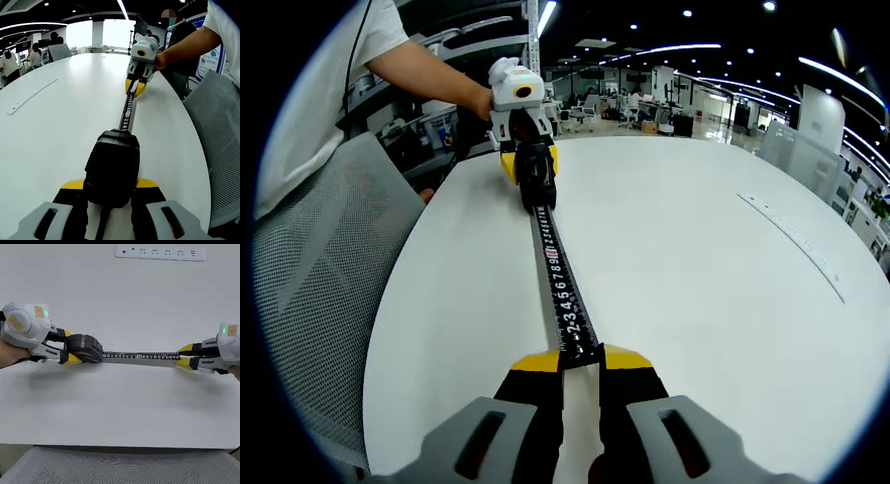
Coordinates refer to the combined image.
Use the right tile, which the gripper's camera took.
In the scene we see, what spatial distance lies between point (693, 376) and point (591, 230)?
0.591ft

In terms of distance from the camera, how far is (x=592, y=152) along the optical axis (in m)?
0.48

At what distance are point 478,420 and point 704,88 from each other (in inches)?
252.21

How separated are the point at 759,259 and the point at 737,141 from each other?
564.7cm

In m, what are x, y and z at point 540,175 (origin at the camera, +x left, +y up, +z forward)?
(0.044, 0.088, 0.245)

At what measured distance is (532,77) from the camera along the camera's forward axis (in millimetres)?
233

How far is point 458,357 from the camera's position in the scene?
5.15 inches

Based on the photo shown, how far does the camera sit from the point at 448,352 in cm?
13.3

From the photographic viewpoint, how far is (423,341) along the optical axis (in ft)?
0.45

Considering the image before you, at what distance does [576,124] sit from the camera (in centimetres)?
424.5

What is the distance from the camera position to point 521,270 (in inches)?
7.83

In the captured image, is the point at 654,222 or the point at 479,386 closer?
the point at 479,386

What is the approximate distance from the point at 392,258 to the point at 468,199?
16.4 centimetres

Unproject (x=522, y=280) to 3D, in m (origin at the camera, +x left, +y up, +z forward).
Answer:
(0.049, -0.029, 0.190)

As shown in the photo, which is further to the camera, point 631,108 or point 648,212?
point 631,108

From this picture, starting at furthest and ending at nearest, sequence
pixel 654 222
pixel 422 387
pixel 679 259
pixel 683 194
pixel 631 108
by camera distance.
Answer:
1. pixel 631 108
2. pixel 683 194
3. pixel 654 222
4. pixel 679 259
5. pixel 422 387

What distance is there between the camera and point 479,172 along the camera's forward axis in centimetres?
42.7
